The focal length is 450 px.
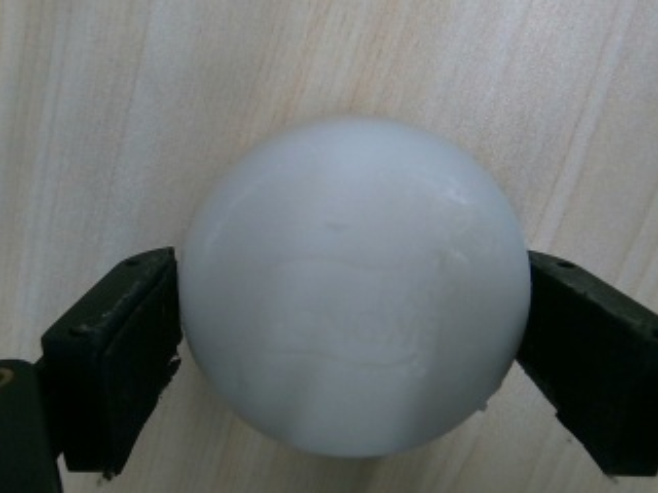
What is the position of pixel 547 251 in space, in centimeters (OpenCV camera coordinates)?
(5.4, 0.1, 11.4)

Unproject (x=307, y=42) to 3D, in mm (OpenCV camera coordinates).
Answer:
(-5, -47, 103)

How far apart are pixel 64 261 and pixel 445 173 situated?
0.095m

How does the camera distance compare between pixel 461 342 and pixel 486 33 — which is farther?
pixel 486 33

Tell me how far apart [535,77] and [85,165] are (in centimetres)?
10.9

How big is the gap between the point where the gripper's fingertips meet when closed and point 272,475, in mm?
60

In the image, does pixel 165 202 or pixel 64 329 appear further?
pixel 165 202

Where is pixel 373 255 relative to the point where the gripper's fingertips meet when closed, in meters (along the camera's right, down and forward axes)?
(0.004, -0.006, -0.047)

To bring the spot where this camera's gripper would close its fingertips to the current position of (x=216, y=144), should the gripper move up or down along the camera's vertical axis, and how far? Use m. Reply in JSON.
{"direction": "up", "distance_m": 0.032}

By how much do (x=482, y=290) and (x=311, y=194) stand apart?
0.100ft

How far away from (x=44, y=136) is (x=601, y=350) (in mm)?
124

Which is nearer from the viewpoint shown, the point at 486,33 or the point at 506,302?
the point at 506,302

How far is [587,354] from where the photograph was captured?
7.7 centimetres

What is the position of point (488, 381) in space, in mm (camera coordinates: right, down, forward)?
(26, 22, 74)

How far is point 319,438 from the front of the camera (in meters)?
0.071

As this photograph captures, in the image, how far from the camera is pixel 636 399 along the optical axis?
0.068 meters

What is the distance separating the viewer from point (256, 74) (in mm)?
103

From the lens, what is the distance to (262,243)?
0.068 m

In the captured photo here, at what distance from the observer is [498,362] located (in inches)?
2.90

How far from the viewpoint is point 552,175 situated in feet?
0.363

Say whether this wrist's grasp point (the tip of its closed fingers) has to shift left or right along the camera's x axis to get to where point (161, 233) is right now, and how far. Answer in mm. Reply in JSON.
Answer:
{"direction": "left", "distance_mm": 45}

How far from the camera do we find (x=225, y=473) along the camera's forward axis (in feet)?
0.401

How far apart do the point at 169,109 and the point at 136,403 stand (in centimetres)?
6.7

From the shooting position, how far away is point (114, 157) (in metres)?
0.105

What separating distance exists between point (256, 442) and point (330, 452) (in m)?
0.057
